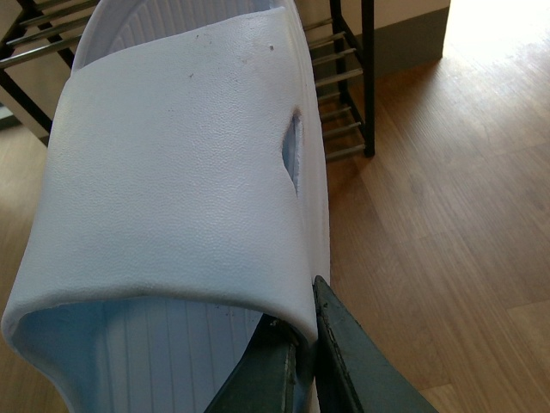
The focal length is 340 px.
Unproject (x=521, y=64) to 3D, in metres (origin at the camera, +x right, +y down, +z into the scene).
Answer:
(0.557, -0.331, 0.767)

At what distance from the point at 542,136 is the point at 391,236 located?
0.358 meters

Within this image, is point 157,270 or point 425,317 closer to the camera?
point 157,270

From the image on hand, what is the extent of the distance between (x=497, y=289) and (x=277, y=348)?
569 mm

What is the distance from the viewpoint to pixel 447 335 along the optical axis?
0.498 meters

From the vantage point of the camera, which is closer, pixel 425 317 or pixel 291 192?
pixel 291 192

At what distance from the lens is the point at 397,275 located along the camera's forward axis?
55.8cm

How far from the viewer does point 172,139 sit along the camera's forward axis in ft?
0.279

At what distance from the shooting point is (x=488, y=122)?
685mm

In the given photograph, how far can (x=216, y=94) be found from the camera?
91 millimetres

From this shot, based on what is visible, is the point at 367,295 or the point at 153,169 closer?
the point at 153,169

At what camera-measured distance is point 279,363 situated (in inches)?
2.54

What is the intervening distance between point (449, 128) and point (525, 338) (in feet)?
1.347

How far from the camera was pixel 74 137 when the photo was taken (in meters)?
0.095

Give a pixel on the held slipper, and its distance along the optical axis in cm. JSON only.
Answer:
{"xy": [172, 172], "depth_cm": 8.0}

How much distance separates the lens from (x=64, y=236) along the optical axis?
7.8cm

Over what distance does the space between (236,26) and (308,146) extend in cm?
4.4

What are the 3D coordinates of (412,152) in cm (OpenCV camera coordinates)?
(27.5, -11.6, 68.5)
